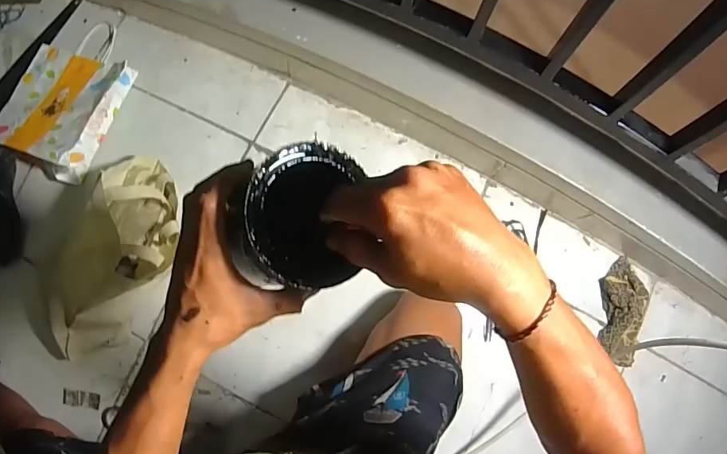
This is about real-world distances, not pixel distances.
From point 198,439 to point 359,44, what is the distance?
64.2cm

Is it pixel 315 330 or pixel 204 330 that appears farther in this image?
pixel 315 330

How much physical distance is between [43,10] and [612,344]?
55.03 inches

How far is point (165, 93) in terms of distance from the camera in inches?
33.22

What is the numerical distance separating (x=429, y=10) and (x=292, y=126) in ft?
1.15

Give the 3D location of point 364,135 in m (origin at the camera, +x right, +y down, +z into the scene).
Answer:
(0.003, -0.160, 0.848)

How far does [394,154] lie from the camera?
84.7 centimetres

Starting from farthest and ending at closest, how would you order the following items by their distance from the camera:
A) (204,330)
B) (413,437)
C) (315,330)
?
(315,330) > (413,437) > (204,330)

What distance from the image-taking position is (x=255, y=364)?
30.67 inches

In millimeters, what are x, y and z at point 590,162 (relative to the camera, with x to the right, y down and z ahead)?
(362, -100, 714)

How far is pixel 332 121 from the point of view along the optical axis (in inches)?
33.59

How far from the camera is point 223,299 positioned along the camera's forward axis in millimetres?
330

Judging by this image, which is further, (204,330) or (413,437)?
(413,437)

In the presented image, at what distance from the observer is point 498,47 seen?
0.60 meters

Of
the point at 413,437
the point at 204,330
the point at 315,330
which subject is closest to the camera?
the point at 204,330

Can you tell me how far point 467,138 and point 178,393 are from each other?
59.8 centimetres

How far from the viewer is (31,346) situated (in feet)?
2.49

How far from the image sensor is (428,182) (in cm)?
26.4

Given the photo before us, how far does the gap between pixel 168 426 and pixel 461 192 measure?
0.27m

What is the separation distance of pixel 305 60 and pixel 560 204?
498 mm

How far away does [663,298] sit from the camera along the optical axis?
2.675 feet

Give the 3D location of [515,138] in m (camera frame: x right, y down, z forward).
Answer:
(0.237, -0.136, 0.725)
